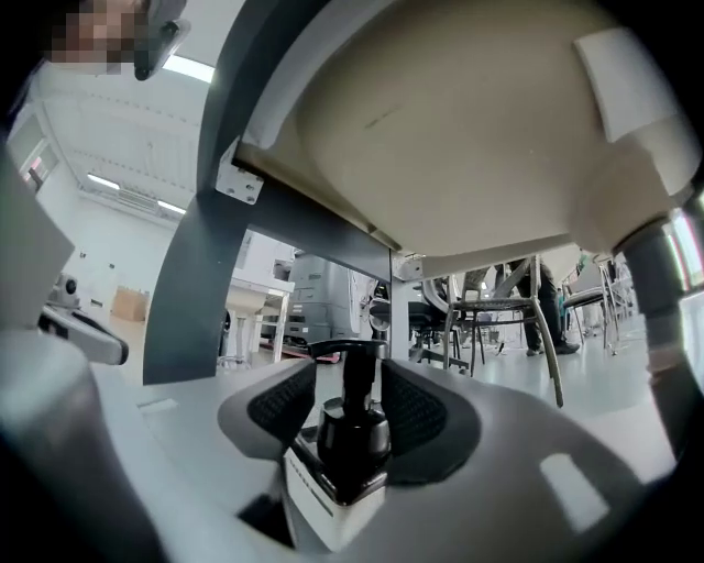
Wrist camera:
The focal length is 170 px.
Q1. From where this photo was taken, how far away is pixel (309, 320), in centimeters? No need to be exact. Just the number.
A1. 130

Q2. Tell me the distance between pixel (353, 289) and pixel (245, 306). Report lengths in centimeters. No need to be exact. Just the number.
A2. 106

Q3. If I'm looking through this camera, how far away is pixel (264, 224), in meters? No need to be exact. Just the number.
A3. 0.17

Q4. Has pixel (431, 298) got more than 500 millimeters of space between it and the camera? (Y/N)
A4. Y

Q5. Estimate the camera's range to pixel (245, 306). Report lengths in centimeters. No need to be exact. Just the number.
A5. 78

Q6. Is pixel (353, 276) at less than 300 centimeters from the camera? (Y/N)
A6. Y

